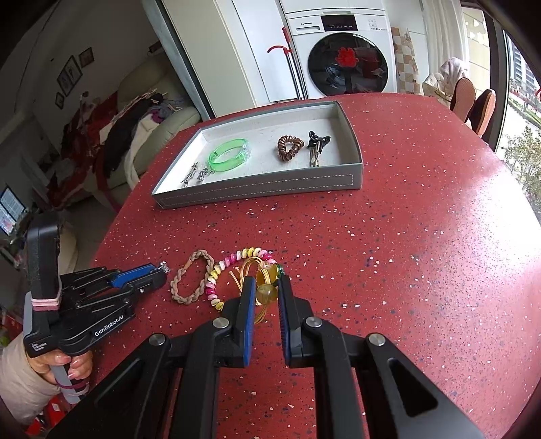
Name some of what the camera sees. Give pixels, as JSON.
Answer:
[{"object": "gold cord bracelet", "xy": [262, 287]}]

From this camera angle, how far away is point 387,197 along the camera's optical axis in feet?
0.65

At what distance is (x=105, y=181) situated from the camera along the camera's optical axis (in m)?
1.02

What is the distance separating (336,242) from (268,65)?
1.34 meters

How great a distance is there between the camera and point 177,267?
0.23 meters

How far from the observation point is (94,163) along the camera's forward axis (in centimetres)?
98.5

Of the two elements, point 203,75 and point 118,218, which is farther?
point 203,75

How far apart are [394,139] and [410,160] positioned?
58 millimetres

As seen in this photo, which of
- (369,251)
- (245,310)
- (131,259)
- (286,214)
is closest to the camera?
(245,310)

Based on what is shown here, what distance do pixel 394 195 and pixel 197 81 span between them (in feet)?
3.87

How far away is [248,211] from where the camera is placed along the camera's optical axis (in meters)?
0.25

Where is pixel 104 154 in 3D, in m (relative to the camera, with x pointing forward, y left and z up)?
(0.902, 0.950, 0.453)

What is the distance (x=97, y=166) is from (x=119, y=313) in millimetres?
1329

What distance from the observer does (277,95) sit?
1.19 metres

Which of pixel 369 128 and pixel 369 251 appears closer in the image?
pixel 369 251

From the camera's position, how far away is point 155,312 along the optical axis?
195 mm

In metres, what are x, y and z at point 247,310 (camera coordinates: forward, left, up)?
(0.082, 0.007, -0.033)

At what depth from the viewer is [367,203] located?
0.20 m
